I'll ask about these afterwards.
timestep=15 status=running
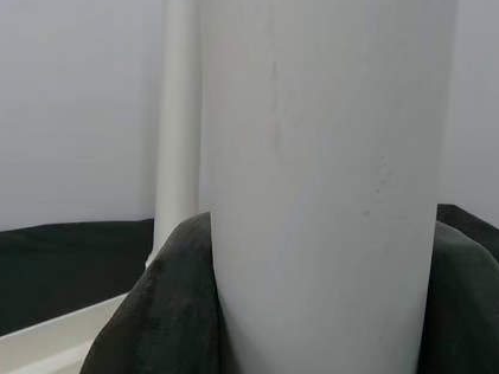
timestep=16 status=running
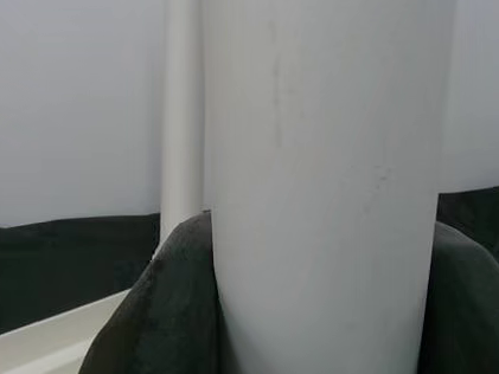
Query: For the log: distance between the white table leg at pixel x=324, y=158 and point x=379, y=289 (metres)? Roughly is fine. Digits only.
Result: 0.02
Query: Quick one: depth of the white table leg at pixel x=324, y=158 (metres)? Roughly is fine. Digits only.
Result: 0.06
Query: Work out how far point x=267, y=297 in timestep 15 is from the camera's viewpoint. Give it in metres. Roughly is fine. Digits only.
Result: 0.06
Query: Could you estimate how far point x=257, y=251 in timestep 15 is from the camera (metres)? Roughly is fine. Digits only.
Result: 0.06
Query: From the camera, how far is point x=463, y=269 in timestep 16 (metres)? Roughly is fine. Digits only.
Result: 0.07
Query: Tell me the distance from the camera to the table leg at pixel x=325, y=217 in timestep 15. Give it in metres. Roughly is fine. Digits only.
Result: 0.06
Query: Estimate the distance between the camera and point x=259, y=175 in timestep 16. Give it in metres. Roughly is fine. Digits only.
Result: 0.06
